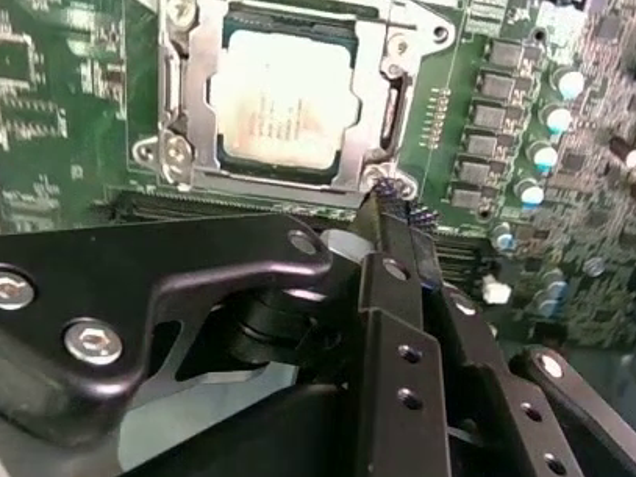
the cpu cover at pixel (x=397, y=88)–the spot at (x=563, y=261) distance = 3.9 in.
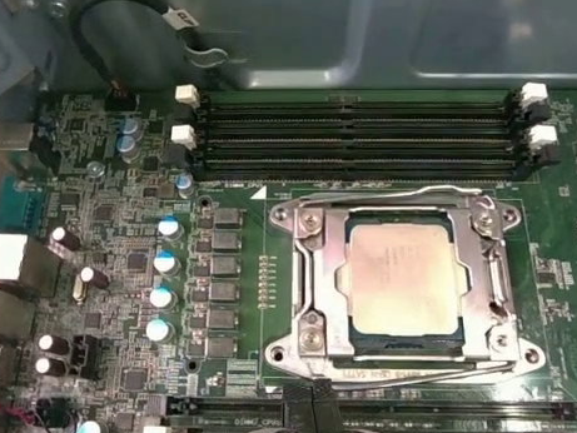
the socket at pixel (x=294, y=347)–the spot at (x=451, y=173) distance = 3.8 in.
